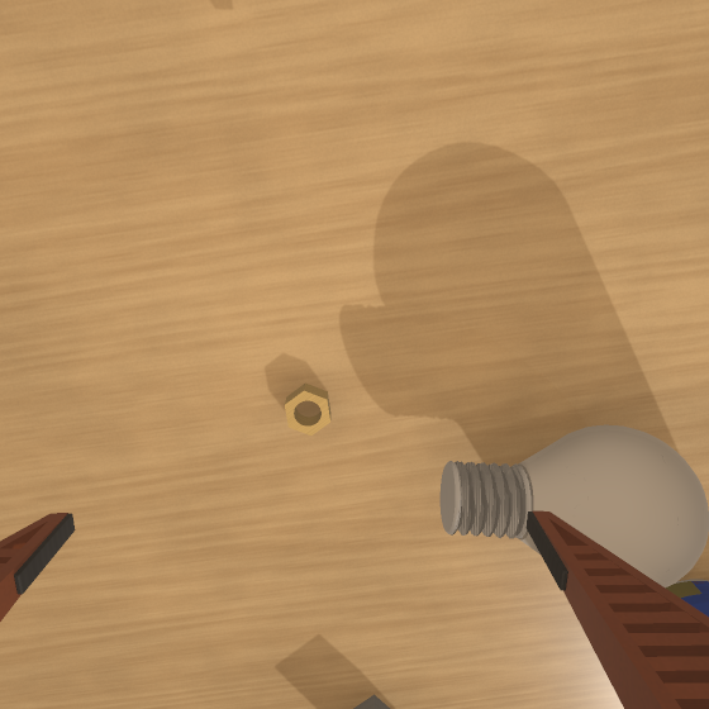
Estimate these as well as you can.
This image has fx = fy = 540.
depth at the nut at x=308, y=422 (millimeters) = 206
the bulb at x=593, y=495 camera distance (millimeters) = 171
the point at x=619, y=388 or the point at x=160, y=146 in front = point at x=160, y=146
